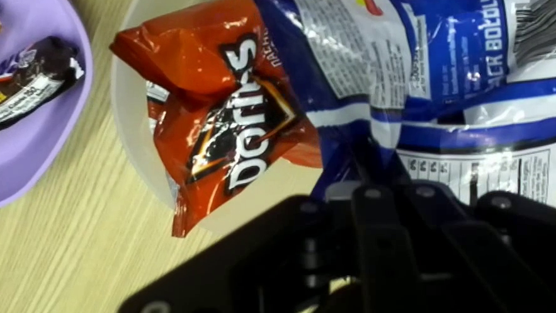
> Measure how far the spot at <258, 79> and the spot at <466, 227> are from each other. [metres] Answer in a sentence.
The spot at <258, 79> and the spot at <466, 227> sit about 0.133m from each other.
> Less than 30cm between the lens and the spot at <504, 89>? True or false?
True.
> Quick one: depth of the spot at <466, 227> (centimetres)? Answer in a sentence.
From where the picture was taken, the spot at <466, 227> is about 10.2cm away.
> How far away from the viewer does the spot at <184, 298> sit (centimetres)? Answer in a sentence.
Looking through the camera, the spot at <184, 298> is about 8.9cm away.
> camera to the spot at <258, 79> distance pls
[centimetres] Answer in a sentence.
The depth of the spot at <258, 79> is 21.3cm.
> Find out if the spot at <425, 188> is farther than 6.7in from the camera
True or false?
False.
